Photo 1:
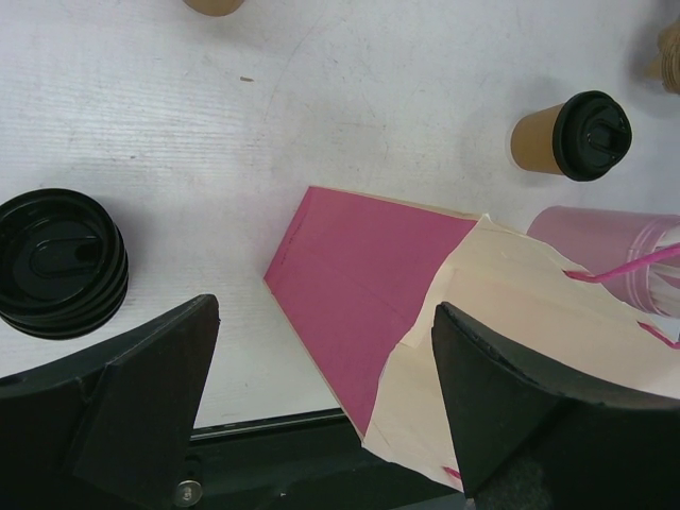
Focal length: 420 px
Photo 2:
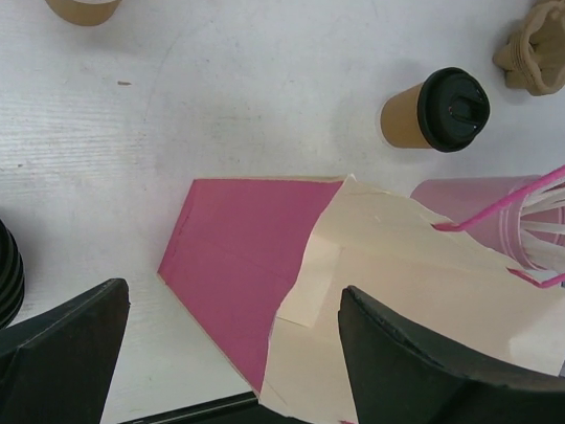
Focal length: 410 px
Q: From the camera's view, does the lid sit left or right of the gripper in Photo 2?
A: Right
